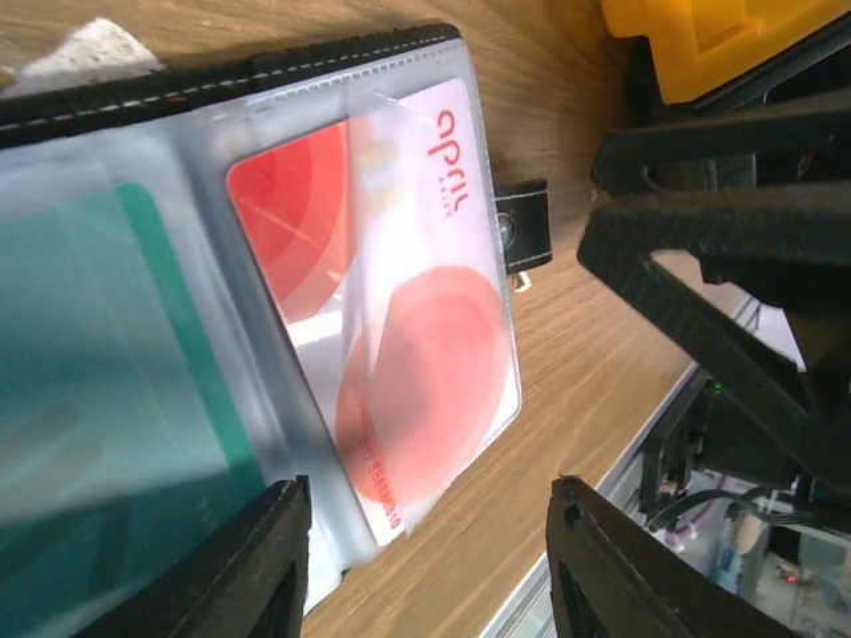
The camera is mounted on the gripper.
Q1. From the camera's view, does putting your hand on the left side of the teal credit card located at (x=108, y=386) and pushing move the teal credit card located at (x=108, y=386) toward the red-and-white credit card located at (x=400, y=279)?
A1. yes

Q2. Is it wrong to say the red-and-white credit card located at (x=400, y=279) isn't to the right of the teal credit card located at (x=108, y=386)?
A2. yes

